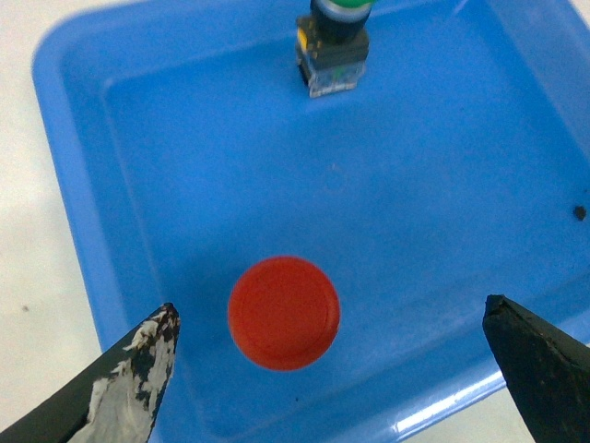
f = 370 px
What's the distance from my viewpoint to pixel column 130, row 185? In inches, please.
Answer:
approx. 8.2 inches
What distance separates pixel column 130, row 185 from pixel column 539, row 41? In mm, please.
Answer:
approx. 284 millimeters
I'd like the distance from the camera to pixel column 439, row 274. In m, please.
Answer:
approx. 0.214 meters
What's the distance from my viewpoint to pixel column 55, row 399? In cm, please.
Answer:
approx. 6.6 centimeters
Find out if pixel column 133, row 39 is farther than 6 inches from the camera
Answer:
yes
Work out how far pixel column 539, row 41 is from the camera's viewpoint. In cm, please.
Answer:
approx. 25.6 centimeters
